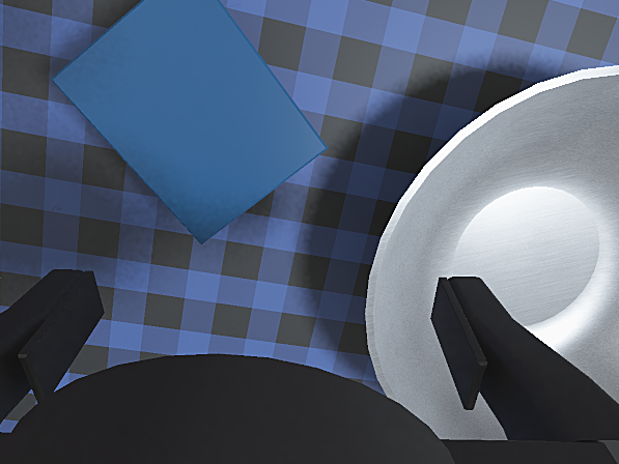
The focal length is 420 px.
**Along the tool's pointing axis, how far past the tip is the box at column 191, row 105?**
Around 52 millimetres

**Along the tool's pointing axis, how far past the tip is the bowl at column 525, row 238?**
Around 85 millimetres

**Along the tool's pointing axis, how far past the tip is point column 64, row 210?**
Around 75 millimetres

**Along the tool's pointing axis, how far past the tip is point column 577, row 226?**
Around 88 millimetres

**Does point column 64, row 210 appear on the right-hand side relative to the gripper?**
No

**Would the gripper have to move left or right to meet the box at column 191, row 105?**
Left

